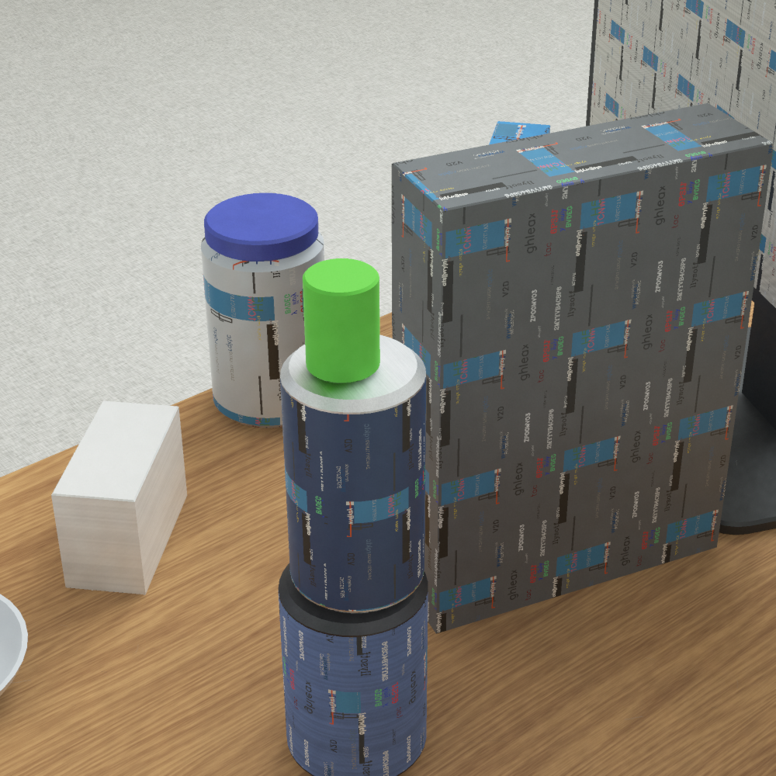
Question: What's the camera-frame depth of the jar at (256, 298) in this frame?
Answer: Its depth is about 0.996 m.

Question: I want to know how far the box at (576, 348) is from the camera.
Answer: Roughly 0.813 m.

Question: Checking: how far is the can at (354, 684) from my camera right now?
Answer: Roughly 0.739 m from the viewpoint.

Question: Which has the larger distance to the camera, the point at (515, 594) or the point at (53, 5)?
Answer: The point at (53, 5) is farther.

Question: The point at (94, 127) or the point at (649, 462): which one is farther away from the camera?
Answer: The point at (94, 127) is farther.

